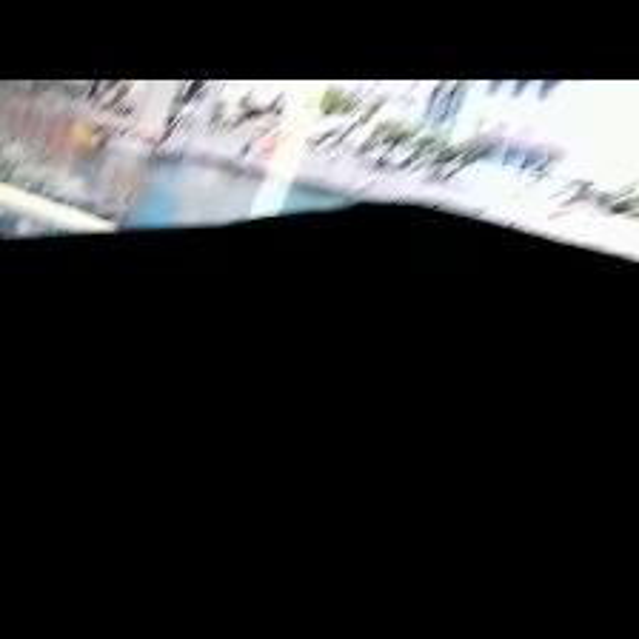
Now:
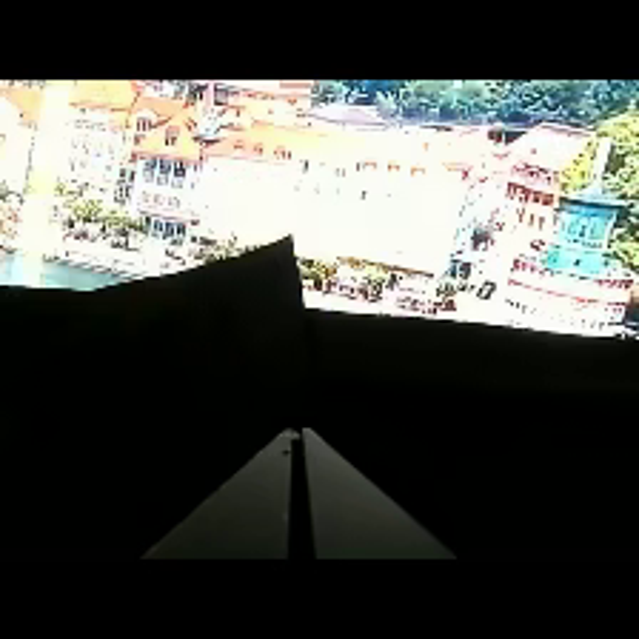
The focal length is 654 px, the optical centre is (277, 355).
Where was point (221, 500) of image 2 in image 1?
on the gripper
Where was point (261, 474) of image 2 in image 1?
on the gripper
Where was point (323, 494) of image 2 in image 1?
on the gripper
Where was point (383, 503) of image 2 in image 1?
on the gripper
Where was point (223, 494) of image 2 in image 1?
on the gripper
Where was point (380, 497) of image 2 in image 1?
on the gripper
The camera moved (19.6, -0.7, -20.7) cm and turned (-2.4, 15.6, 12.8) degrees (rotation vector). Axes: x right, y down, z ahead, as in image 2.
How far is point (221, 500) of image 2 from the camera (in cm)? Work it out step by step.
Match in image 1: it moves with the camera, so can't triangulate
Depth ≈ 14.4 cm
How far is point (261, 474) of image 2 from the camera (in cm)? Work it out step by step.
Match in image 1: it moves with the camera, so can't triangulate
Depth ≈ 16.0 cm
